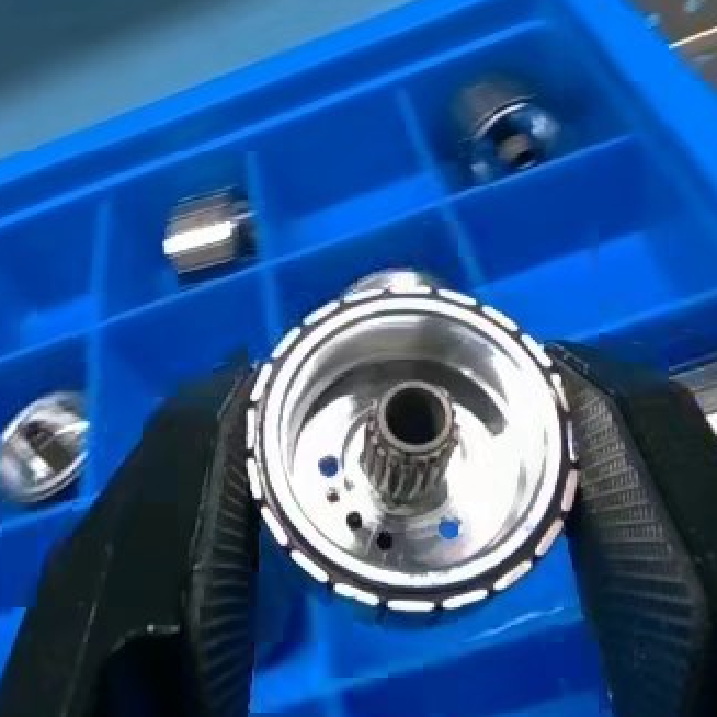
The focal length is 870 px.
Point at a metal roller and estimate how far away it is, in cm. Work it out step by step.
Location: (406, 439)
Endpoints: (291, 331), (530, 569)
Size in pixels = √((530 - 291)² + (569 - 331)²) = 337 px
Actual size ≈ 3.5 cm
Distance from the camera = focal length · actual size / size in pixels = 870 · 3.5 / 337 = 9.0 cm
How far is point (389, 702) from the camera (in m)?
0.157
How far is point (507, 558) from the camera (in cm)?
8.4
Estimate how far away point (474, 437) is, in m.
0.093
